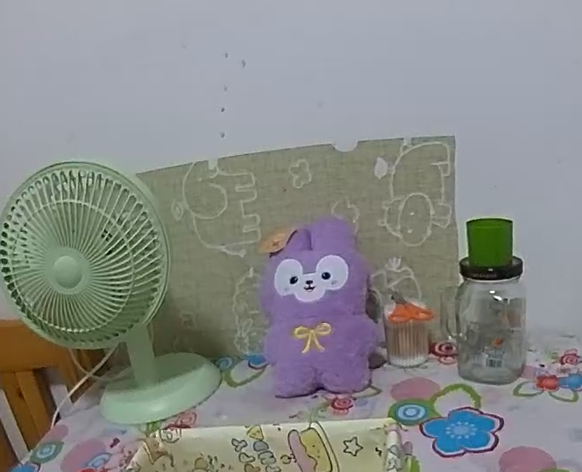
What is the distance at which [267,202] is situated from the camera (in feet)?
2.422

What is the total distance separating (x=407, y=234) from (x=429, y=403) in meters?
0.242

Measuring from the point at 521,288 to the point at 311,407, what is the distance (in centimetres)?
27.4

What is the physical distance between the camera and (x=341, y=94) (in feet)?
2.269

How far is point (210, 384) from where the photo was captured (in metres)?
0.686

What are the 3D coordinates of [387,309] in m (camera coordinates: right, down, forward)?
(0.120, 0.091, 0.657)

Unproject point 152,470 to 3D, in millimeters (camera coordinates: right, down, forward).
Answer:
(-112, 168, 373)

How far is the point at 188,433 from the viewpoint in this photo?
39.0cm

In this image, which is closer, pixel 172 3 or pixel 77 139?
pixel 172 3

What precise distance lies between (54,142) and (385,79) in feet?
1.619

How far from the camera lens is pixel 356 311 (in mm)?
633

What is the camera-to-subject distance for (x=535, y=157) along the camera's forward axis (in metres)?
0.653

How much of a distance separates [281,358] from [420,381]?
0.550ft

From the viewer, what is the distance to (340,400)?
59.5cm

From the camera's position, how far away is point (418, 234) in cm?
70.6

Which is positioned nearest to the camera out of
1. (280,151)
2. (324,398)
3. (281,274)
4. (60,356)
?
(324,398)

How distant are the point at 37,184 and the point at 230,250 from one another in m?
0.303

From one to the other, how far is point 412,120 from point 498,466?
0.441 metres

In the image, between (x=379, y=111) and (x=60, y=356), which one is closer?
(x=379, y=111)

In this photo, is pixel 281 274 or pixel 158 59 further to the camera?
pixel 158 59

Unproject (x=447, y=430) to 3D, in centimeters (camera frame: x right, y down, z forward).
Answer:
(15.4, 19.3, 49.6)

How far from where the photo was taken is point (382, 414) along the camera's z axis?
0.547m

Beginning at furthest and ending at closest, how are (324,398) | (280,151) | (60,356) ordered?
(60,356)
(280,151)
(324,398)
